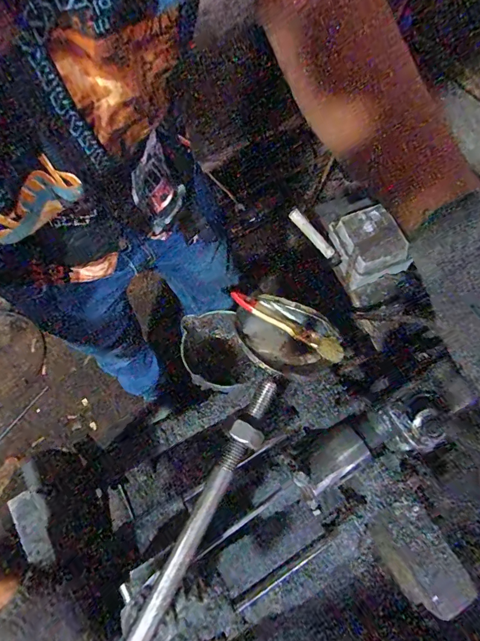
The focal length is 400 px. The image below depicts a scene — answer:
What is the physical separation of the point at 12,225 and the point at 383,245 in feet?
1.777

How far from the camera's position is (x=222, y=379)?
584 mm

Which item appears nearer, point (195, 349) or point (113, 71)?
point (113, 71)

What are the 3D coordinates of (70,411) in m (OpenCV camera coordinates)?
(-0.240, 0.129, 0.563)

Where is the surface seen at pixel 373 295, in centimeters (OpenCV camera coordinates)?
(22.7, -4.3, 67.6)

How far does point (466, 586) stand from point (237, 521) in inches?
11.81

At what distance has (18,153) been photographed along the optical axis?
0.825 feet

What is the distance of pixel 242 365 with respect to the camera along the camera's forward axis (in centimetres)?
59.6

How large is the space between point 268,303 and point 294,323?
0.048 m

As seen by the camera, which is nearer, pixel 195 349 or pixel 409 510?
pixel 409 510

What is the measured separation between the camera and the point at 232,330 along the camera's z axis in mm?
629

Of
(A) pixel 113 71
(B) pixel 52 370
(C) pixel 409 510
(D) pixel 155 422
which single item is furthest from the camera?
(D) pixel 155 422

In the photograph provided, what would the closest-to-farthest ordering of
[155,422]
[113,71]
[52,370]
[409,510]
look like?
[113,71]
[409,510]
[52,370]
[155,422]

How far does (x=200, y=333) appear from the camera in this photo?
0.611m

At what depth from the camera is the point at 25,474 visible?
492mm

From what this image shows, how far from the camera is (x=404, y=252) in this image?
0.654m

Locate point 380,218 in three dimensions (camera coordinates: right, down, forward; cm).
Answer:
(24.1, -17.6, 68.3)

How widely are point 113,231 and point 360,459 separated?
415mm

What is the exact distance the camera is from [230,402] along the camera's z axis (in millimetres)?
639

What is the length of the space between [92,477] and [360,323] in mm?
495

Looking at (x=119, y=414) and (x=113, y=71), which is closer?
(x=113, y=71)

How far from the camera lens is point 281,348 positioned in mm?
569

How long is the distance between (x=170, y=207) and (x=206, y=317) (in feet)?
0.580
